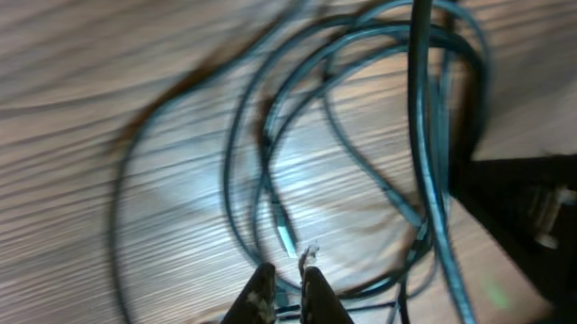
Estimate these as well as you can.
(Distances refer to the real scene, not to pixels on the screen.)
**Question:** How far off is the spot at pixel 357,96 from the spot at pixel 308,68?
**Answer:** 1.2 inches

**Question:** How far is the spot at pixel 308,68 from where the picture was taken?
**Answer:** 6.2 inches

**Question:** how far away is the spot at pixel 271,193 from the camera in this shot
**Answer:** 7.5 inches

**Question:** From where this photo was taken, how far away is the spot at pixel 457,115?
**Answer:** 7.6 inches

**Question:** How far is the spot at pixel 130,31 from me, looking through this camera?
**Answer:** 5.2 inches

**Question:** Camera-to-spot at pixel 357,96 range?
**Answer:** 6.8 inches

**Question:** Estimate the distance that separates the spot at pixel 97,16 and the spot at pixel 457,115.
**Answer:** 7.1 inches

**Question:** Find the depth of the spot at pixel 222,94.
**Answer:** 6.1 inches

